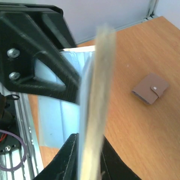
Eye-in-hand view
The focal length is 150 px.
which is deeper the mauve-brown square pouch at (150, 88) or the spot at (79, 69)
mauve-brown square pouch at (150, 88)

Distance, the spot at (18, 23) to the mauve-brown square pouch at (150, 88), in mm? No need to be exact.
464

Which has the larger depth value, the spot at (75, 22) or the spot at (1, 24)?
spot at (75, 22)

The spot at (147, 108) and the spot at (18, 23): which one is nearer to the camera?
spot at (18, 23)

